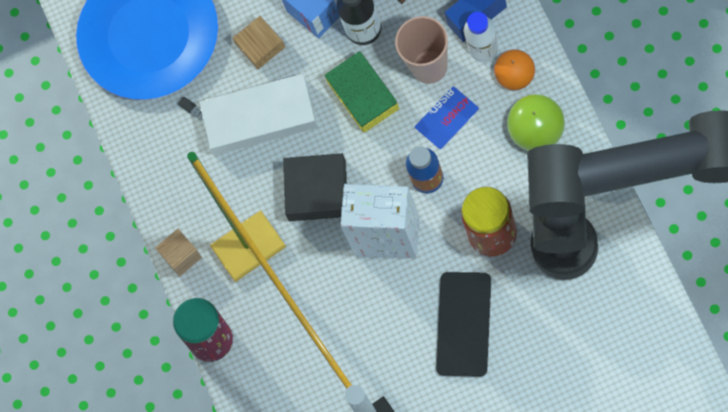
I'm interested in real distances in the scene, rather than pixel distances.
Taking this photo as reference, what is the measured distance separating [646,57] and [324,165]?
1.185 metres

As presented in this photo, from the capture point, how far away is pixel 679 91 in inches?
185.25

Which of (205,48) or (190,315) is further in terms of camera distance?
(205,48)

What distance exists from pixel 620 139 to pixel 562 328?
3.632 feet

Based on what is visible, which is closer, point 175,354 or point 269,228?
point 269,228

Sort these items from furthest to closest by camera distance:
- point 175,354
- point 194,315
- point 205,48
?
point 175,354, point 205,48, point 194,315

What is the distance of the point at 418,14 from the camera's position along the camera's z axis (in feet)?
12.506

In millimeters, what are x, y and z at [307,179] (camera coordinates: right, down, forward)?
(-82, -38, 3719)

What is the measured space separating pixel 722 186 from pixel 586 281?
41.26 inches

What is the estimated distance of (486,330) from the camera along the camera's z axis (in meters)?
3.648

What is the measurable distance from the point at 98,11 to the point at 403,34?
1.606 ft

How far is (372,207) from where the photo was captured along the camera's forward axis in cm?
357.1

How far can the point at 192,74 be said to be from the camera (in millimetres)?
3814

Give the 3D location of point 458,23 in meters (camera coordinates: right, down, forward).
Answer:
(0.138, -0.267, 3.740)

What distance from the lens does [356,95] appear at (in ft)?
12.306

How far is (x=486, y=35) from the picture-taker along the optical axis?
3.695 meters

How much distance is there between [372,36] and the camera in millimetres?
3786
